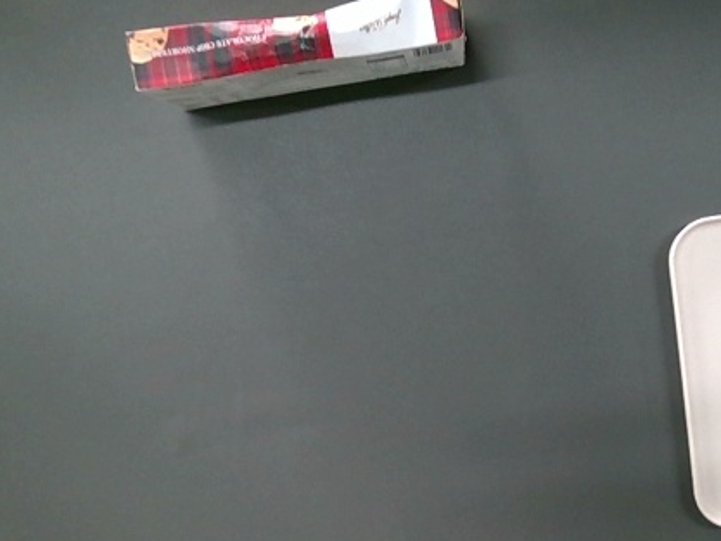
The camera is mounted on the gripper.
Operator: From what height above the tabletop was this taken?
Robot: 56.1 cm
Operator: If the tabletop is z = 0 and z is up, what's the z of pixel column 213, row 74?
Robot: 9.3 cm
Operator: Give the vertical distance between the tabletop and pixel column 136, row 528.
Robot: 0.0 cm
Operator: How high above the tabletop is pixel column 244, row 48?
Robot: 9.2 cm
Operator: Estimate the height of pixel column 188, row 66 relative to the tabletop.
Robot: 9.6 cm
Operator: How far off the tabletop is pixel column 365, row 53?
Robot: 7.9 cm
